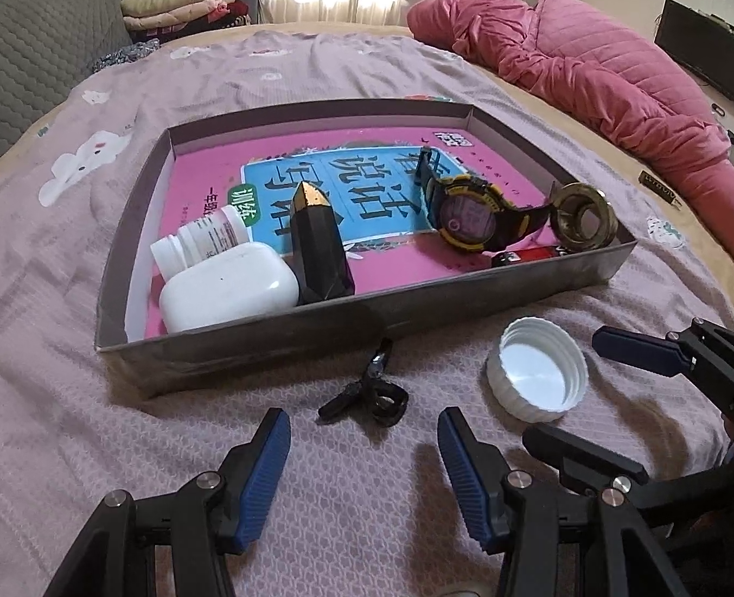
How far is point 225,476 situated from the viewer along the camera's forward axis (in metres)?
0.07

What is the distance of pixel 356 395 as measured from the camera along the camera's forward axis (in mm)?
128

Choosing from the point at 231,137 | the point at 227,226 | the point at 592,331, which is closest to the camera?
the point at 227,226

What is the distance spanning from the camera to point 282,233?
179 millimetres

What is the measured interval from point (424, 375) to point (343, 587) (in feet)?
0.31

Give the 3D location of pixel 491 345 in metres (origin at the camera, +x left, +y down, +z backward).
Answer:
(-0.062, 0.023, -0.156)

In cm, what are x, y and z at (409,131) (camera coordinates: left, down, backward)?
(-4.1, -16.3, -29.4)

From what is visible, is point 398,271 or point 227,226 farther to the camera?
point 398,271

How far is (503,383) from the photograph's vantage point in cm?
13.3

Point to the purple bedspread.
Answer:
[45,362]

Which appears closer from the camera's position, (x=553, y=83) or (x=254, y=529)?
(x=254, y=529)

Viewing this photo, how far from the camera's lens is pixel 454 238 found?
0.575 ft

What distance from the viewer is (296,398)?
0.13m

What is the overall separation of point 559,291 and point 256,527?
0.19m

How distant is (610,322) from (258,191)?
0.24 m

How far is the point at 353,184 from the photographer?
0.22 metres

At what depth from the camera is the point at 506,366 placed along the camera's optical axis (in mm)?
147

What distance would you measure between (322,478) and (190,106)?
44.8cm
